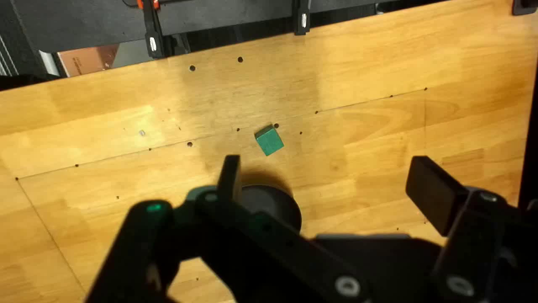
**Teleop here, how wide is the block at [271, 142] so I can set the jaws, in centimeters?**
3.8 cm

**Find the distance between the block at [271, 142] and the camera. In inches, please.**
21.3 in

